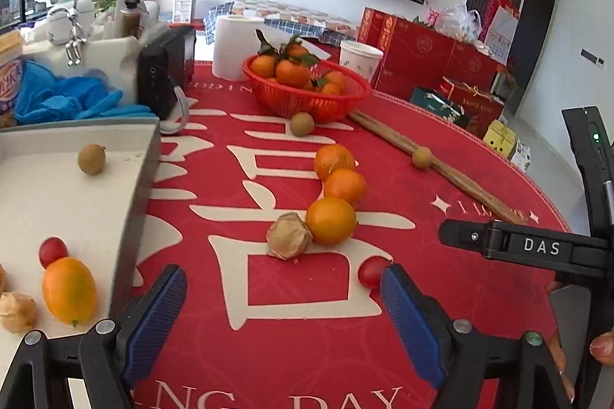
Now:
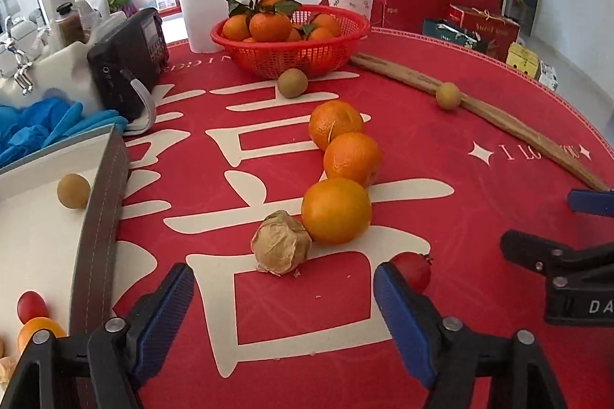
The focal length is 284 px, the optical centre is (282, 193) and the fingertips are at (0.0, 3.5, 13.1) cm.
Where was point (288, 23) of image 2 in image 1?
[307, 74]
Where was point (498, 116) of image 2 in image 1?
[461, 179]
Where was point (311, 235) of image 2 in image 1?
[313, 234]
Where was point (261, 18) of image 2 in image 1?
[288, 65]
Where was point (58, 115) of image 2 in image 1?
[97, 95]
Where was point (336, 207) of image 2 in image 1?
[335, 218]
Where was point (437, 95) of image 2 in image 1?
[413, 155]
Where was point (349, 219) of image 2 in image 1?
[343, 228]
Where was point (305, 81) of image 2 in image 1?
[312, 125]
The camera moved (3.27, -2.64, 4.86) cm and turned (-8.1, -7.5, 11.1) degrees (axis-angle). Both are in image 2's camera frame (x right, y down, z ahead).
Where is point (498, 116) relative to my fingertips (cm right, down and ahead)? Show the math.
Same point in image 1: (461, 179)
Lens distortion: too large to triangulate
Estimated depth ≈ 20.7 cm
Right of the camera ≈ 20.6 cm
Down from the camera ≈ -7.4 cm
Offset = (right, down, depth) - fingertips = (20.6, -7.4, 20.7) - (0.0, 3.5, 13.1) = (20.6, -10.9, 7.6) cm
Between the fingers? no
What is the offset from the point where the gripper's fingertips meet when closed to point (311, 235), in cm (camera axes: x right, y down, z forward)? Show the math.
Same point in image 1: (313, 234)
Lens distortion: small
Without the rotation = (313, 234) rotated by (8.1, 7.5, -11.1) degrees = (354, 184)
Disparity in y = 184 - 235 = -51 px
Pixels from centre = 184 - 193 = -9 px
Depth = (focal length × move down - pixels from centre × move ahead) / disparity = (284 × (-2.64) - (-9) × 4.86) / (-51) = (-749.76 - (-43.74)) / (-51) = -706.02 / (-51) = 13.8 cm
Right of the camera = (x - centre x) × depth / focal length = (311 - 282) × 13.8 / 284 = 1.4 cm
Down from the camera = (y - centre y) × depth / focal length = (235 - 193) × 13.8 / 284 = 2.0 cm
Offset = (right, down, depth) - fingertips = (1.4, 2.0, 13.8) - (0.0, 3.5, 13.1) = (1.4, -1.5, 0.7) cm
Between the fingers? maybe
